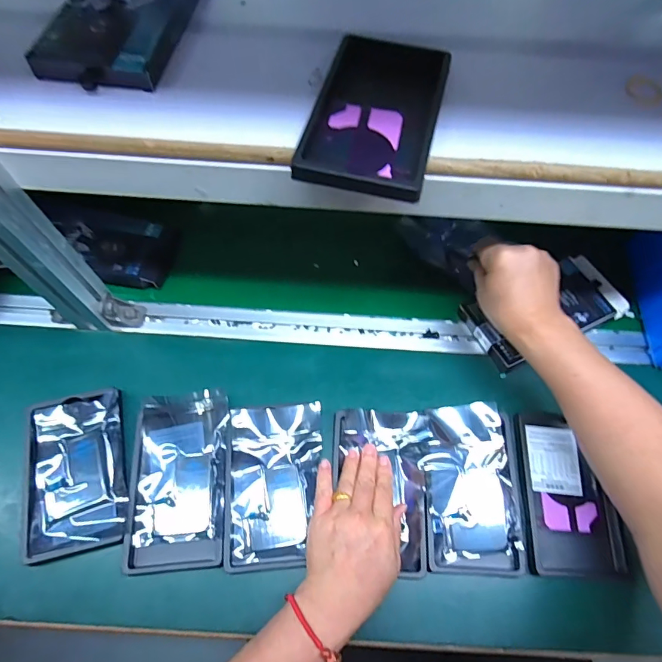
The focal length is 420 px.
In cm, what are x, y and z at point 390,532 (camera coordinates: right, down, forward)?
(5.3, 17.8, 35.7)

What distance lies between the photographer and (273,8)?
422 millimetres

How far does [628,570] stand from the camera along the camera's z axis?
0.38 meters

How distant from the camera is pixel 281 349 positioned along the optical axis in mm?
503

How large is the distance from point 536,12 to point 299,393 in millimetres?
427

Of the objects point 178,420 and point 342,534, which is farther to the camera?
point 178,420

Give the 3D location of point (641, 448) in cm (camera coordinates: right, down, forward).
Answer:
(25.0, 9.5, 32.5)

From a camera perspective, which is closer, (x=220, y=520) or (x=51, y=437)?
(x=220, y=520)

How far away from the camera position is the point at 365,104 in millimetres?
348

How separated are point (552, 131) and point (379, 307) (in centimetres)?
26.6

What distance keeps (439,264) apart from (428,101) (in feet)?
0.73

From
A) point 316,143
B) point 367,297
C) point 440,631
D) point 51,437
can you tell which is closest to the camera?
point 316,143

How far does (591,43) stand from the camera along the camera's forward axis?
38.0 cm

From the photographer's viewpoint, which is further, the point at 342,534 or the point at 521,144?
the point at 521,144

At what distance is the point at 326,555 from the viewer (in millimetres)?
347

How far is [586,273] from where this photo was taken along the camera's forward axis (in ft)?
1.74

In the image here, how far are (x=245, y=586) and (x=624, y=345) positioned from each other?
506 mm

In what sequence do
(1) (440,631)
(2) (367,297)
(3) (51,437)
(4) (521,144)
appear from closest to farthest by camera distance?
(1) (440,631) → (4) (521,144) → (3) (51,437) → (2) (367,297)

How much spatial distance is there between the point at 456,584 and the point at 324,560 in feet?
0.43

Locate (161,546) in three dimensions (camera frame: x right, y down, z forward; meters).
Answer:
(-0.162, 0.208, 0.393)

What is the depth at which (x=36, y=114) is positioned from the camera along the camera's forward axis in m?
0.34

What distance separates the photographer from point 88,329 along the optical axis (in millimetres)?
504

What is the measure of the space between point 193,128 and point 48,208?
0.30 m
